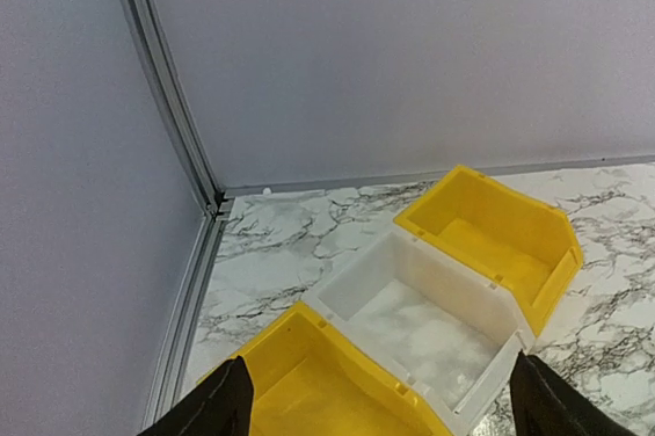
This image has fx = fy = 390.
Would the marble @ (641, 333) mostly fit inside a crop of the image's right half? yes
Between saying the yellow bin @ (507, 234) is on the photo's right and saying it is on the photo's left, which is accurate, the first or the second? the first
